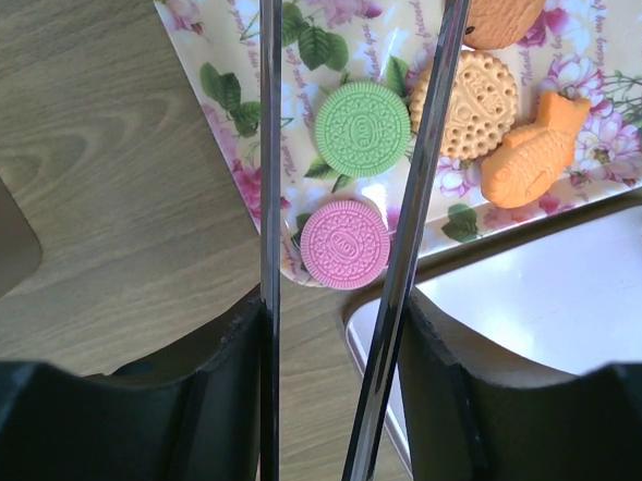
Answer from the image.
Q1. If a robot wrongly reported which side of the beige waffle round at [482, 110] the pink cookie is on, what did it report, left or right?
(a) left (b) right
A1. (b) right

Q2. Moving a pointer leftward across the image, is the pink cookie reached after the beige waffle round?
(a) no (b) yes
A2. (b) yes

